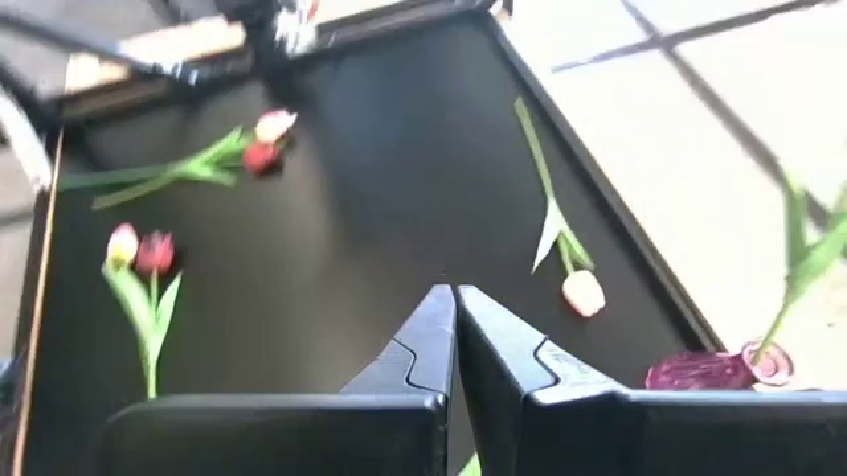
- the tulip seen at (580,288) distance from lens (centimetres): 46.7
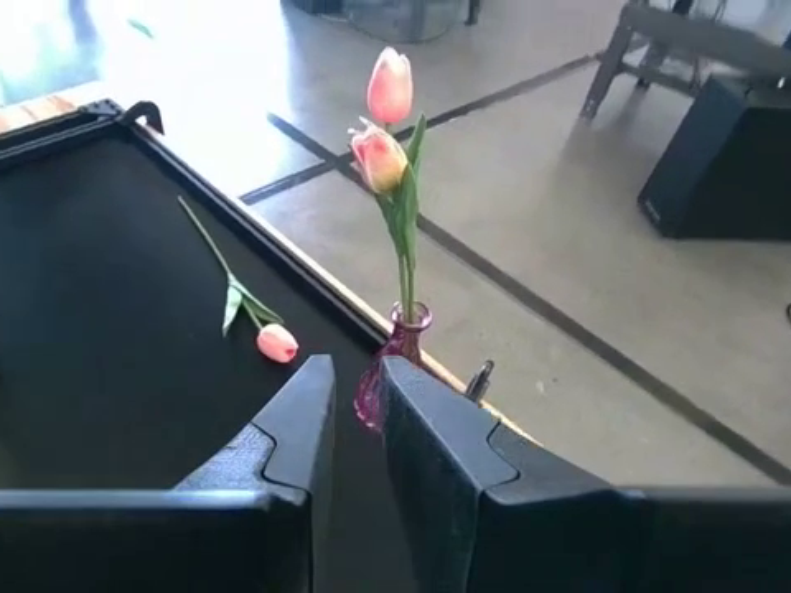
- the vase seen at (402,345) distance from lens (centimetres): 46.7
